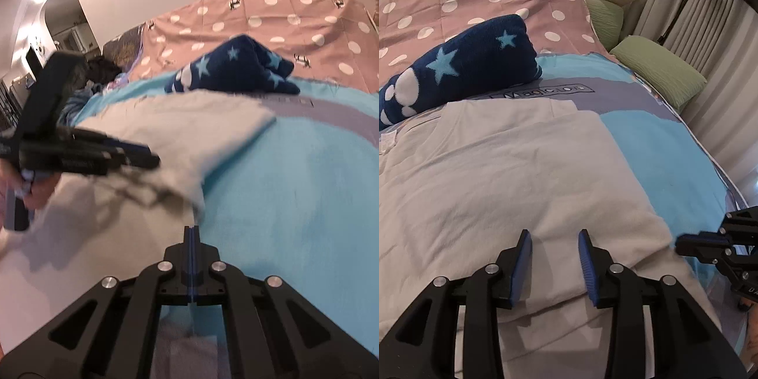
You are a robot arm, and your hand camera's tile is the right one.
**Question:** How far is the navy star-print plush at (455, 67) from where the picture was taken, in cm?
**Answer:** Roughly 16.0 cm

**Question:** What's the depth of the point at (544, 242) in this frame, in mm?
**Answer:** Roughly 115 mm

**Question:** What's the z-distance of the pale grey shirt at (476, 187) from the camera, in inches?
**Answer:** Roughly 4.5 in

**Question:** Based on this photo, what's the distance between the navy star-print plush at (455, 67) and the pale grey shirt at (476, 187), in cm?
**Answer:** Roughly 18.4 cm

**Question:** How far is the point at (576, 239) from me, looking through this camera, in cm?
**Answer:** Roughly 11.9 cm

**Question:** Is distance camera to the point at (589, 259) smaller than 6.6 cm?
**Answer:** Nope

